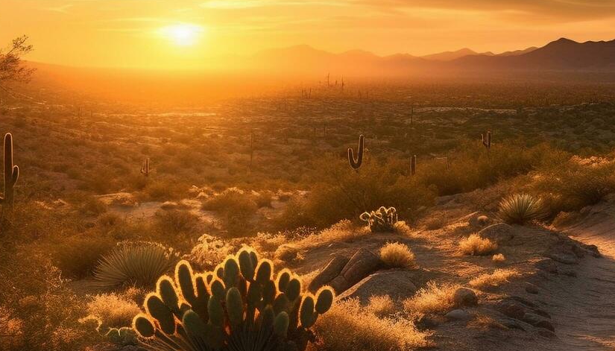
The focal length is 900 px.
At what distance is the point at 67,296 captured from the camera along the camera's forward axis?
6152 millimetres

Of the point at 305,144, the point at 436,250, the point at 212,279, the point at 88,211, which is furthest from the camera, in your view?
the point at 305,144

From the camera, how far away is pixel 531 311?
13.3 m

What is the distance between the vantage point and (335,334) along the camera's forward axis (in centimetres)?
939

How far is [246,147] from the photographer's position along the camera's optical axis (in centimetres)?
6276

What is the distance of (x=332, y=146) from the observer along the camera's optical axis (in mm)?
64569

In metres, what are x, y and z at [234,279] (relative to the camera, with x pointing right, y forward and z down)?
(-0.73, 9.08, 1.04)

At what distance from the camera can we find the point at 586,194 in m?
25.8

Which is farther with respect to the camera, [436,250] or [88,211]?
[88,211]

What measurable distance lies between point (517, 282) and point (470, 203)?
47.7 feet

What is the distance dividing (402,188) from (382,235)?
3.95 meters

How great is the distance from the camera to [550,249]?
1814 cm

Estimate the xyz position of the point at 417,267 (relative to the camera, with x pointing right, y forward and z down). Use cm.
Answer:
(205, 1665, 171)

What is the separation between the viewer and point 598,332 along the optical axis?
510 inches

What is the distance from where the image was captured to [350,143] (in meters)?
64.9

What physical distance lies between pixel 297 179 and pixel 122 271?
1179 inches

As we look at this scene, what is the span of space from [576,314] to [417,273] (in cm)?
303

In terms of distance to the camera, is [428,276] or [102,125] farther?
[102,125]

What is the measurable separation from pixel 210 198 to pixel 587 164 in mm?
14705

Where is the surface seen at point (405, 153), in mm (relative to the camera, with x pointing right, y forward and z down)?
(6223, 56736, -1403)

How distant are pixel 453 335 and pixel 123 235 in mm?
14168

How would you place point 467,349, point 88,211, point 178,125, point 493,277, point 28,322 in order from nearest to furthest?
point 28,322 < point 467,349 < point 493,277 < point 88,211 < point 178,125

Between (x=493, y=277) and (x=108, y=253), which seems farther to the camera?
(x=108, y=253)
